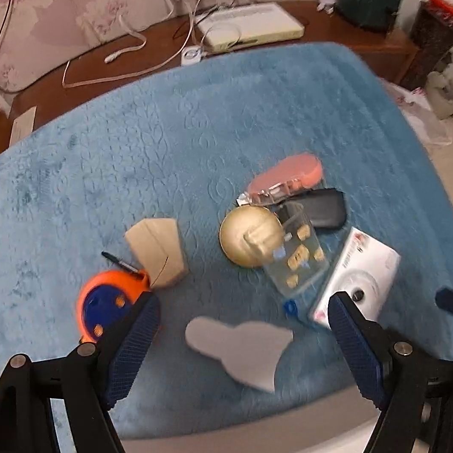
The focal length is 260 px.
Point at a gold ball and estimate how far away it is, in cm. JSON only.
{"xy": [248, 236], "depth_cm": 21.3}
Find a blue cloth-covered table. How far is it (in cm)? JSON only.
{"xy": [155, 154], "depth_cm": 25.4}
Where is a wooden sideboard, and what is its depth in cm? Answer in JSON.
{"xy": [347, 32], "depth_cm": 74.5}
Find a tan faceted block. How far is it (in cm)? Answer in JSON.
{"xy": [157, 250], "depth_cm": 20.6}
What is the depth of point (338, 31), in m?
0.742
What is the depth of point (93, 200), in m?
0.242
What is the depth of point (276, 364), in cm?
18.6
